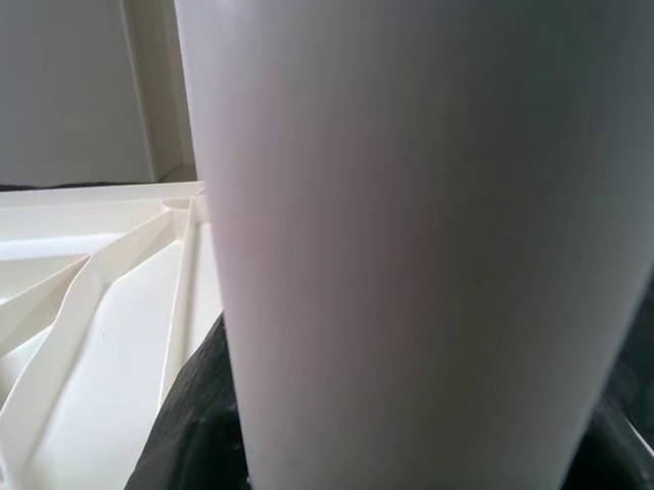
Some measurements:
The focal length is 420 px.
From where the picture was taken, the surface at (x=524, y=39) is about 4.0 centimetres away.
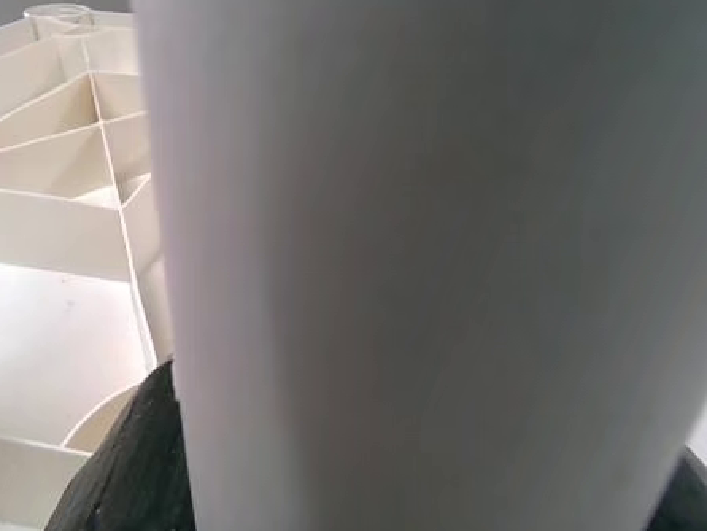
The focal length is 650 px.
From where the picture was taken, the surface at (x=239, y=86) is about 4.7 centimetres away.
